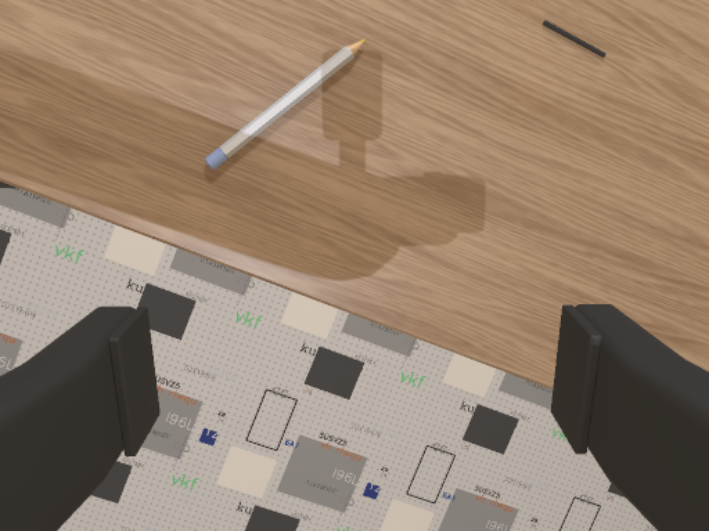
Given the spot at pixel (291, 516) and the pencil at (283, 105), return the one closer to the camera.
The pencil at (283, 105)
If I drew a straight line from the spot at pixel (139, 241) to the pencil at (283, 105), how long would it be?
76.8 centimeters
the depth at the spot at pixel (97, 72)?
35.0 centimeters
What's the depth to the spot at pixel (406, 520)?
116.3 centimeters
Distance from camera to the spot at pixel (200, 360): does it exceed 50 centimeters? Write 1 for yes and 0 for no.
1
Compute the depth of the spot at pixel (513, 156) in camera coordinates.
38.4 centimeters
